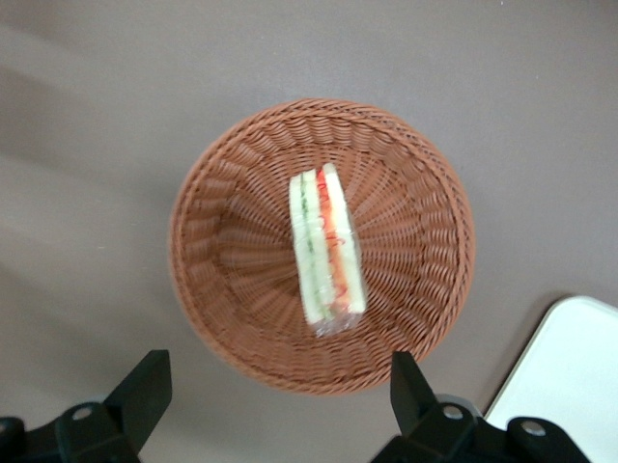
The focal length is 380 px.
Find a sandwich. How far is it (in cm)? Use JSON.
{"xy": [327, 253], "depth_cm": 30.8}
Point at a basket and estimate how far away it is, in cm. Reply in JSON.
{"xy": [213, 290], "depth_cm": 39.5}
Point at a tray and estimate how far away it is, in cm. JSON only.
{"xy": [569, 385], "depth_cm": 43.3}
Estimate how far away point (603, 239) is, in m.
0.400
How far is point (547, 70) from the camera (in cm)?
36.7
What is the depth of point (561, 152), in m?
0.383
